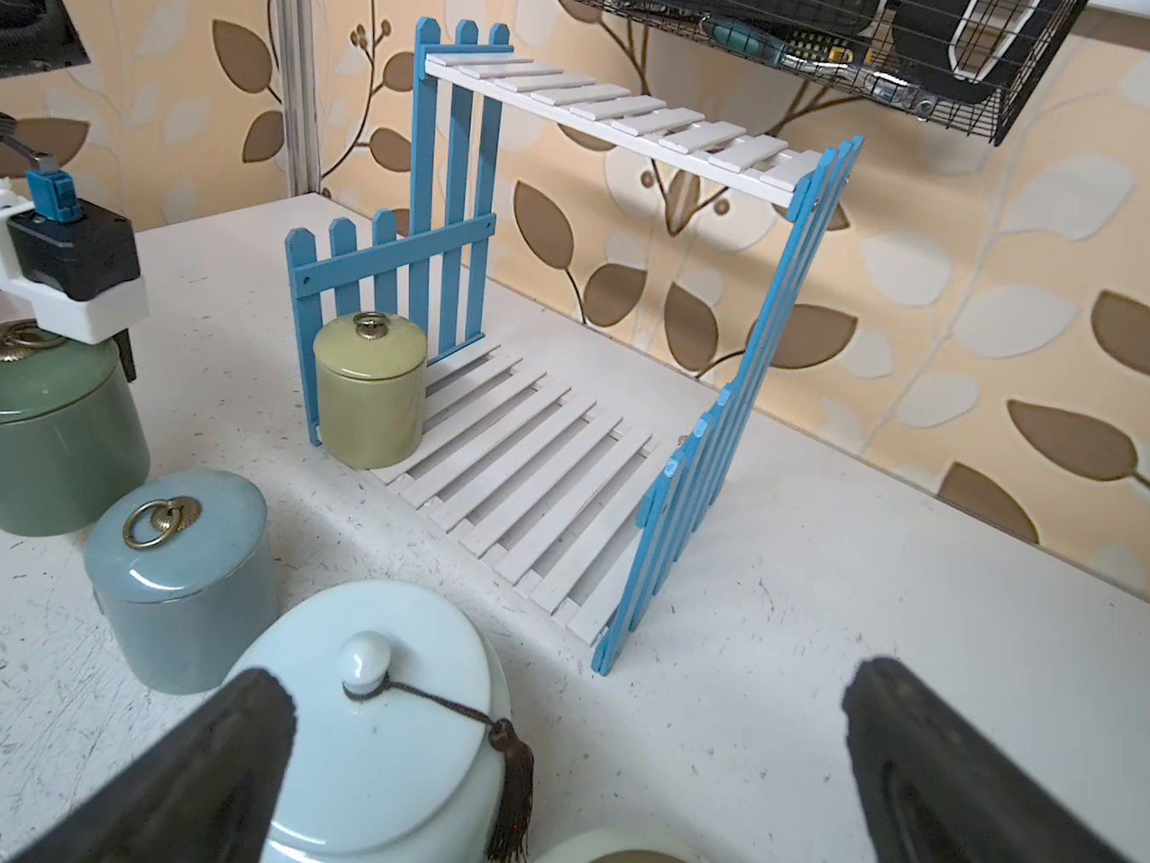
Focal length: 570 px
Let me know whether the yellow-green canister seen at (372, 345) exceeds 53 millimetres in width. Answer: yes
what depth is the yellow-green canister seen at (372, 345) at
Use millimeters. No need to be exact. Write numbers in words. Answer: four hundred nine millimetres
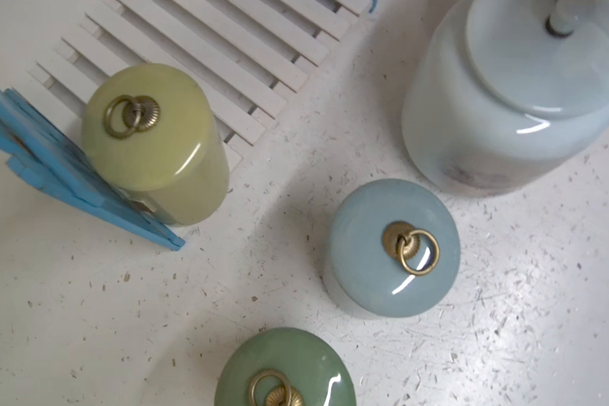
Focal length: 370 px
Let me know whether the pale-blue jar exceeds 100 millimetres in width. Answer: no
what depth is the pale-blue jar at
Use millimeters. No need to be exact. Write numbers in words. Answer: two hundred twelve millimetres
